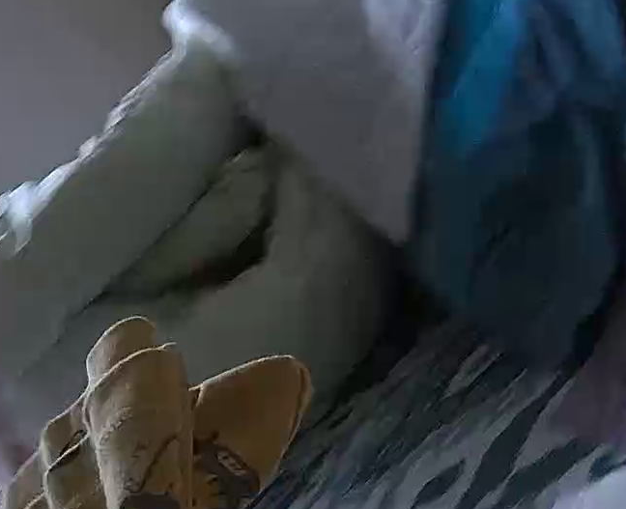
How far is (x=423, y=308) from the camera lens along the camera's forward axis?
0.686 m

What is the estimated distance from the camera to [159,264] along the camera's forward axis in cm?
62.3

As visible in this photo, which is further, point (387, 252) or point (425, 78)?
point (387, 252)

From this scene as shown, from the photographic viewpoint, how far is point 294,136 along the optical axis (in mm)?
651

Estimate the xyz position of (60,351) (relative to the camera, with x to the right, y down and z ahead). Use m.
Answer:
(-0.218, 0.082, 0.591)

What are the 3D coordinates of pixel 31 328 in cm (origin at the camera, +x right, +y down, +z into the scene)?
(-23.4, 5.9, 56.4)

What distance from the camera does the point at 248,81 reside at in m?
0.660

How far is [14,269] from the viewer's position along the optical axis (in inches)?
21.81

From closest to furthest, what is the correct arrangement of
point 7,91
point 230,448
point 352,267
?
point 230,448 < point 352,267 < point 7,91

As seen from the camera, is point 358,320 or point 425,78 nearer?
point 425,78

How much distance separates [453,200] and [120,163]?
11.11 inches

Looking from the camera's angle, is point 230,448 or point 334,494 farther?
point 334,494

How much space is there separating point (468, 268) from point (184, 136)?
27.3cm

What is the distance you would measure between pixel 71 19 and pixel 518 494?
1577 mm

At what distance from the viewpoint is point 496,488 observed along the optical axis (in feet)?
1.296

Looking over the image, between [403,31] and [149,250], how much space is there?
0.290 meters

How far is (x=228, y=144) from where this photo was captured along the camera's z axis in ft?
2.167

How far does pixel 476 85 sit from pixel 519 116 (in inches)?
1.92

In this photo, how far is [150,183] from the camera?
0.617 metres

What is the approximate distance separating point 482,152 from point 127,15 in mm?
1366

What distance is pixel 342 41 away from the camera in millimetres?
613

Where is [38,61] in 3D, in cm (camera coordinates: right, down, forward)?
(-62.0, -47.7, 157.2)

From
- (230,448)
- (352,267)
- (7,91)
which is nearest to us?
(230,448)
